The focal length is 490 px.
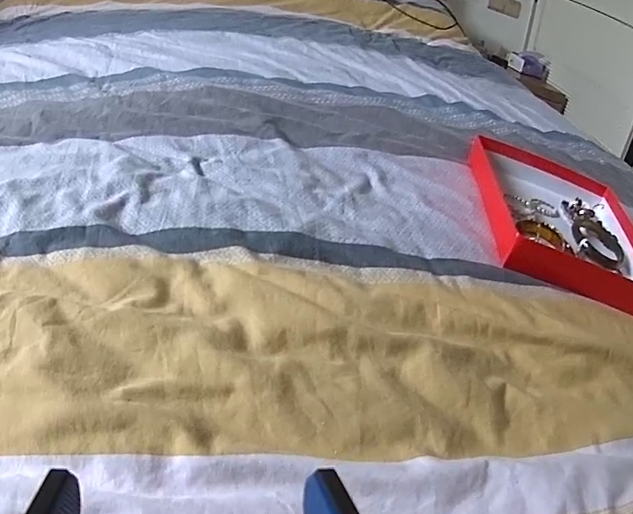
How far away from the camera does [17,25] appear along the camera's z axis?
1010 millimetres

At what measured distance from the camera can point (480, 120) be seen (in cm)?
73.9

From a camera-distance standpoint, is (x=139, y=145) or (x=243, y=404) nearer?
(x=243, y=404)

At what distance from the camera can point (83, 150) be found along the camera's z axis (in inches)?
17.53

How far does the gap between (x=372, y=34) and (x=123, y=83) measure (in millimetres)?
834

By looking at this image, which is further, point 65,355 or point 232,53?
point 232,53

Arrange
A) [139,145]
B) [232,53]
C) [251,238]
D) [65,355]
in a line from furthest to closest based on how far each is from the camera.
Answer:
[232,53], [139,145], [251,238], [65,355]

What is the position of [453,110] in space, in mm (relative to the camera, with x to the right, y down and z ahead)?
(227, -236, 744)

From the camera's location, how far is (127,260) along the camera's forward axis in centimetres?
32.4

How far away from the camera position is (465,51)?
136.8 centimetres

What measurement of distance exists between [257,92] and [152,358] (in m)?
0.473

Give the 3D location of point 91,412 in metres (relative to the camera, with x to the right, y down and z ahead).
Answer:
(-0.114, 0.078, 0.221)

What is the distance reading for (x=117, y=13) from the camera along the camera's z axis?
1.103 metres

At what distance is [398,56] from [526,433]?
96.2 centimetres

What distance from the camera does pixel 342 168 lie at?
19.66 inches

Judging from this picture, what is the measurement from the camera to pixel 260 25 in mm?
1093

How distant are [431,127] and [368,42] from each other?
59.4 cm

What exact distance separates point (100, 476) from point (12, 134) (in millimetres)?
445

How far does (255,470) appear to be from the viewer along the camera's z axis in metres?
0.217

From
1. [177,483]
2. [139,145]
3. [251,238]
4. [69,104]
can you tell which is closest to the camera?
[177,483]

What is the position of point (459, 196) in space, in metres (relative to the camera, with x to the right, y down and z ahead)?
(0.153, -0.067, 0.504)

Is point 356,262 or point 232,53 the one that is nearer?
point 356,262
